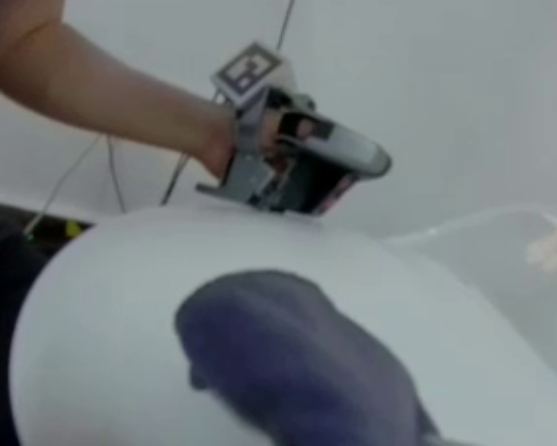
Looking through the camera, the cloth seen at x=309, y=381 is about 82 millimetres away.
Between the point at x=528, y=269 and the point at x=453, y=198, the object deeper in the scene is the point at x=453, y=198.
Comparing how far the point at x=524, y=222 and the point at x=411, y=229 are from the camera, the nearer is the point at x=524, y=222.
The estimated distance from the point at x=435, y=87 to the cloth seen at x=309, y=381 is 936 millimetres.
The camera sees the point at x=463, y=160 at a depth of 851 millimetres.
